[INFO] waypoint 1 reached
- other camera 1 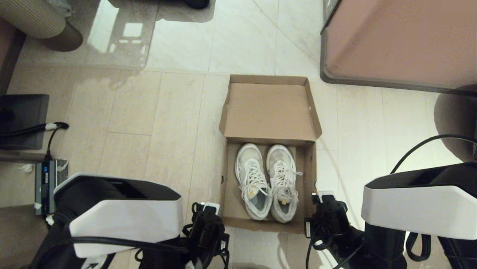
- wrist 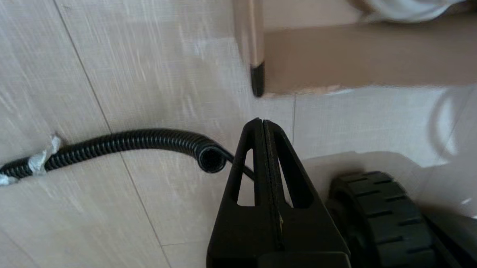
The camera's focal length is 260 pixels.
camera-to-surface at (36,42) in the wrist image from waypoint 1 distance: 9 inches
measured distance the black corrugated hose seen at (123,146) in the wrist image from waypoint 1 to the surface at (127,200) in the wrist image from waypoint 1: 4 inches
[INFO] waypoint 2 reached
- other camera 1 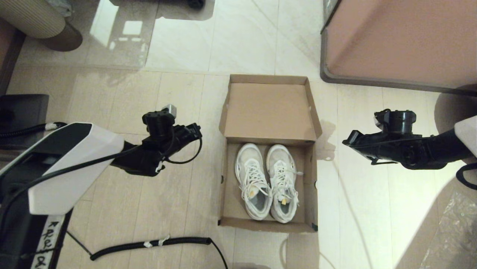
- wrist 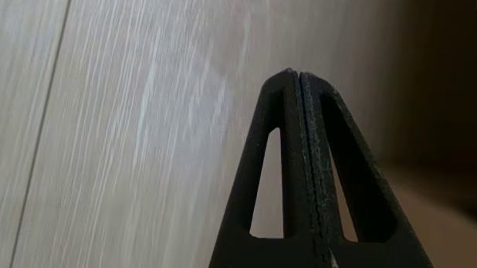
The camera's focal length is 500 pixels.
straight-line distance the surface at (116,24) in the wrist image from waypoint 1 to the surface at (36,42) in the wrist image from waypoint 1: 3 inches
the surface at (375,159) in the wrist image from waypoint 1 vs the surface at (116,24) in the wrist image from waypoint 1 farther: the surface at (375,159) in the wrist image from waypoint 1
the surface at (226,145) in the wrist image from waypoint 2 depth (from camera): 12 inches
